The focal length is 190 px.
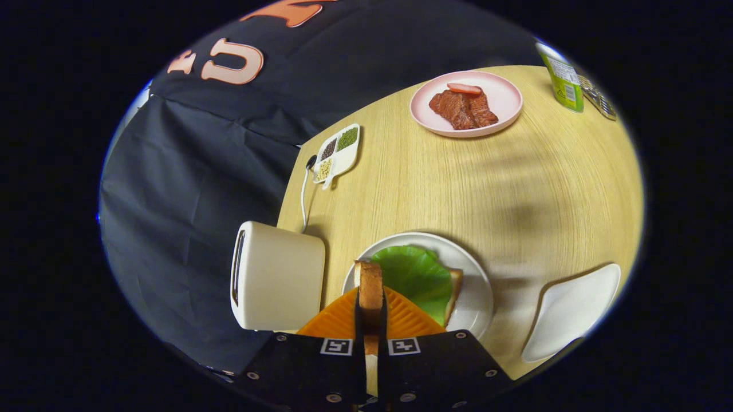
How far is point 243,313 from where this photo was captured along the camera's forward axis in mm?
191

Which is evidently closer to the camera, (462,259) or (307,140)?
(462,259)

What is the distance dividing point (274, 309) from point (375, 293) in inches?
8.90

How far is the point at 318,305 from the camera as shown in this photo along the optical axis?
289 mm

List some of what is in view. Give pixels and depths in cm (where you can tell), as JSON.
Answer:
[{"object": "pale wood-grain bench", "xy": [434, 183], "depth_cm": 25.0}, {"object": "bare white tray", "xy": [573, 308]}, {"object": "round white plate", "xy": [479, 292], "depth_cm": 15.2}, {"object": "rounded cream toaster", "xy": [280, 277], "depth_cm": 25.1}, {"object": "bottom bread", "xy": [456, 285], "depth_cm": 16.7}]

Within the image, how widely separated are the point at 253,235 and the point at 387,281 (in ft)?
0.66

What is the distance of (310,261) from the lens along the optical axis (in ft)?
0.99

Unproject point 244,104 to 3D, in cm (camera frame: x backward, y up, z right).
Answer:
(-56.6, 58.0, -59.1)

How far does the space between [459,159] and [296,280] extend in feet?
1.07

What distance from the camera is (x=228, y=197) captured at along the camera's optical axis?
729mm

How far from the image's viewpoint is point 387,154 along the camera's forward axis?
1.088 feet

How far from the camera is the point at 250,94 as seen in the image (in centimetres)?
49.6

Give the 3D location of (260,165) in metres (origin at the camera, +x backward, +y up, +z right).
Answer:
(-0.809, 0.281, -0.570)

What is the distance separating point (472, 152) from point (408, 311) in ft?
0.78

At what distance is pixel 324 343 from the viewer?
0.203 ft

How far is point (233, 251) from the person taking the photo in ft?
2.29

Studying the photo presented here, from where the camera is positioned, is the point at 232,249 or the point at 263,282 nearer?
the point at 263,282
